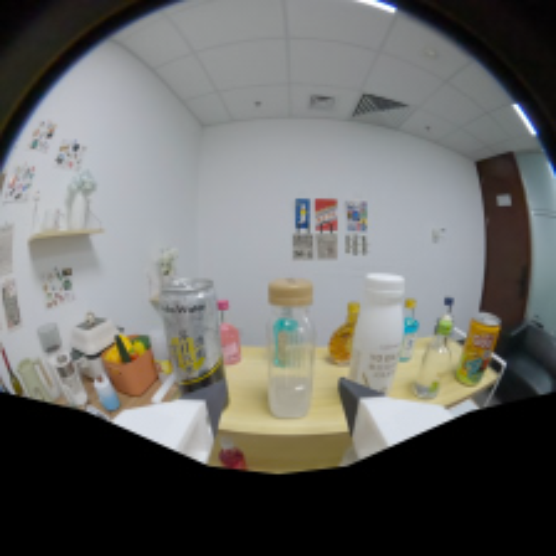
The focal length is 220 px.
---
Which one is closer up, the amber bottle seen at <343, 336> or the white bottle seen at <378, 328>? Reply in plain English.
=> Checking the amber bottle seen at <343, 336> against the white bottle seen at <378, 328>, the one with less depth is the white bottle.
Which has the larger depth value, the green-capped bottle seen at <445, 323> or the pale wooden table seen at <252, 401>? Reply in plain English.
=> In terms of distance to the camera, between the green-capped bottle seen at <445, 323> and the pale wooden table seen at <252, 401> the larger belongs to the pale wooden table.
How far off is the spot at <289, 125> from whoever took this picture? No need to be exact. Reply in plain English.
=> The camera sees the spot at <289, 125> at a depth of 1774 millimetres.
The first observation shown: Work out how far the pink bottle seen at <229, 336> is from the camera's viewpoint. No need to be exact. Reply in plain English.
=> The camera sees the pink bottle seen at <229, 336> at a depth of 303 millimetres.
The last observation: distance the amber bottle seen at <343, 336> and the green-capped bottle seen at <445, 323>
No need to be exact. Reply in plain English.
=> Measured in 3D, the distance from the amber bottle seen at <343, 336> to the green-capped bottle seen at <445, 323> is 147 millimetres.
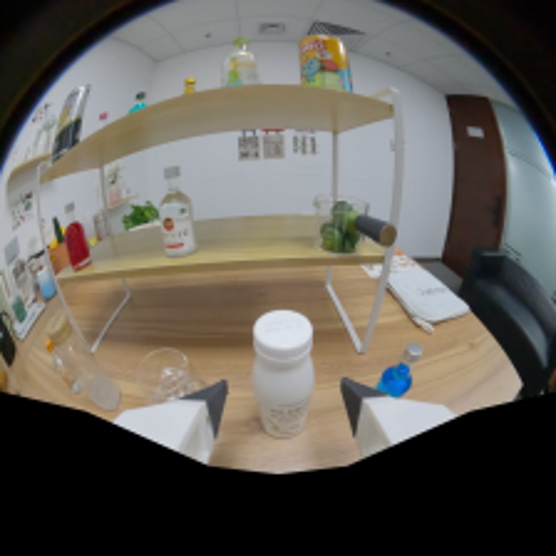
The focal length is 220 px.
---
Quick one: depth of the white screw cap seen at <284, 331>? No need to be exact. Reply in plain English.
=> The distance between the camera and the white screw cap seen at <284, 331> comes out to 129 millimetres.
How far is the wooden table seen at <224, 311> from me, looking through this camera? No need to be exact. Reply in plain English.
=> By my estimate, the wooden table seen at <224, 311> is 400 millimetres from the camera.
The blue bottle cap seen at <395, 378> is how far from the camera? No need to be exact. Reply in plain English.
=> The distance between the lens and the blue bottle cap seen at <395, 378> is 190 millimetres.
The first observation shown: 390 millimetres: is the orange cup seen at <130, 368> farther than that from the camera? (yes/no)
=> Yes
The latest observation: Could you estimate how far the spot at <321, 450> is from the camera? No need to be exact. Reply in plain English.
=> The spot at <321, 450> appears at a camera distance of 175 millimetres.
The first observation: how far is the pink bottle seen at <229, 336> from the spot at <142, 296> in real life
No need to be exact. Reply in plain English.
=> In the real scene, the spot at <142, 296> and the pink bottle seen at <229, 336> are separated by 1172 millimetres, point to point.
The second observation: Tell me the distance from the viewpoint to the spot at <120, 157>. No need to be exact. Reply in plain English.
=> Seen from the camera, the spot at <120, 157> lies at a depth of 284 millimetres.
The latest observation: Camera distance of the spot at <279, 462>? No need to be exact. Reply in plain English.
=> The spot at <279, 462> appears at a camera distance of 163 millimetres.
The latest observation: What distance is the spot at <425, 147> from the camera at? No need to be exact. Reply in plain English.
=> In camera coordinates, the spot at <425, 147> has a depth of 1684 millimetres.
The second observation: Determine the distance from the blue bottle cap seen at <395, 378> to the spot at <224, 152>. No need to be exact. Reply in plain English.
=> The blue bottle cap seen at <395, 378> and the spot at <224, 152> are 2034 millimetres apart.
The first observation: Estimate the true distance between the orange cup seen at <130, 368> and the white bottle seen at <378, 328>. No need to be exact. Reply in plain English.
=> From the orange cup seen at <130, 368> to the white bottle seen at <378, 328> it is 726 millimetres.
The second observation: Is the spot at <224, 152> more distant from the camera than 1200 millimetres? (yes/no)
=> Yes
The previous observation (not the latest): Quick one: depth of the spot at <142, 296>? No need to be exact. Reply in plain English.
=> The distance between the camera and the spot at <142, 296> comes out to 1175 millimetres.
